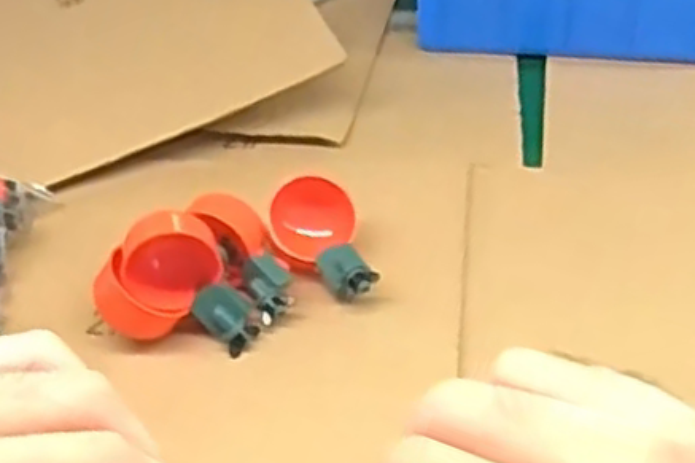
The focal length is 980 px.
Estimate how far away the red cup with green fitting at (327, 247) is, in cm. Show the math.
Endpoints: (296, 176), (342, 302)
Actual span: about 9.0 cm
Apparent span = sqrt((342 - 296)^2 + (302 - 176)^2) = 134 px
Distance = focal length * actual span / apparent span = 980 * 9.0 / 134 = 65.8 cm
